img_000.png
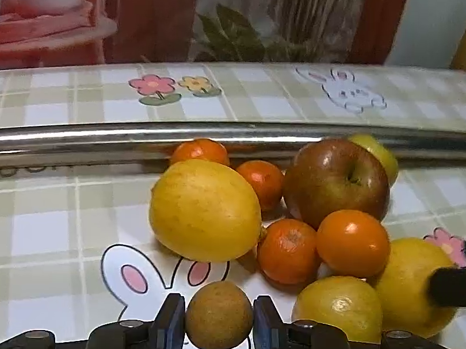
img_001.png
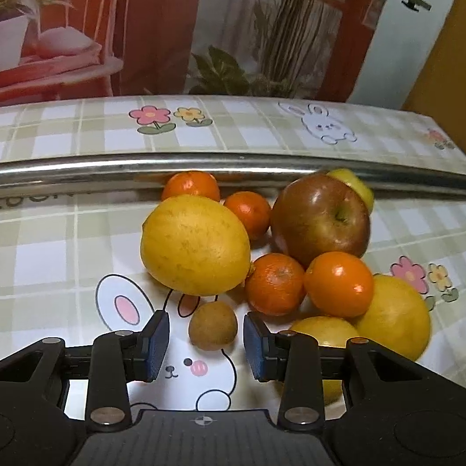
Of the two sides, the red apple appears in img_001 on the right.
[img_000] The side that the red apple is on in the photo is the right.
